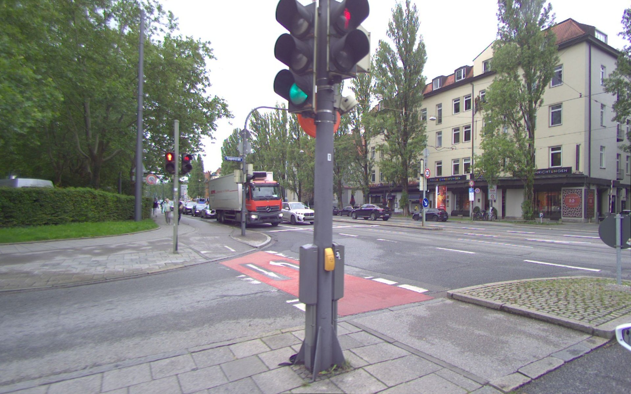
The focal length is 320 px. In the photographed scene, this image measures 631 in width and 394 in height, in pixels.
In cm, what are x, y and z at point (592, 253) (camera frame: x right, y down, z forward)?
(820, 157, 965)

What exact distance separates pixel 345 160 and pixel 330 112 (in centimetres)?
5901

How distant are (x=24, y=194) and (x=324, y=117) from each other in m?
17.4

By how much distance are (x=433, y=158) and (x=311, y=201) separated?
163 feet

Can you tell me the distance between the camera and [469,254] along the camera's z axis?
31.6 feet

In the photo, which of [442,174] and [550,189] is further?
[442,174]

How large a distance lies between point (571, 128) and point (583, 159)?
324 centimetres

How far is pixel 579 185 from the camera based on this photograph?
107ft

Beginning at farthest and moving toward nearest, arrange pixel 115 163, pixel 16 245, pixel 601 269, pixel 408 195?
pixel 408 195 > pixel 115 163 > pixel 16 245 > pixel 601 269

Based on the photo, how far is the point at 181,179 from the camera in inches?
1188

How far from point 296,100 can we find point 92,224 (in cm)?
1548

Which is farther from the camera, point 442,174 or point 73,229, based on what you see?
point 442,174

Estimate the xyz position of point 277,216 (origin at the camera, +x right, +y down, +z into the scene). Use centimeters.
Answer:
(-271, 111, 2171)

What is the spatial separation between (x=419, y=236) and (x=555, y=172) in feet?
92.7

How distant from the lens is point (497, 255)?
371 inches

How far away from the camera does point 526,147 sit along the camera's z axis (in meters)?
31.4

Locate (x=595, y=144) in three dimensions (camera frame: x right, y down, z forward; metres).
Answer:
(29.28, -5.56, 34.18)

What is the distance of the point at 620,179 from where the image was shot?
131ft

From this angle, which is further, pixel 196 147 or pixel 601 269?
pixel 196 147

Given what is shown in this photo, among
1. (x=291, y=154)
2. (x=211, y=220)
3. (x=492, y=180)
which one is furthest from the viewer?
(x=291, y=154)

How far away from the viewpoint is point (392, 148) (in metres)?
46.7

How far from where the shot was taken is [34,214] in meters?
14.7

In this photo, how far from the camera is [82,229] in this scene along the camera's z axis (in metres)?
12.4
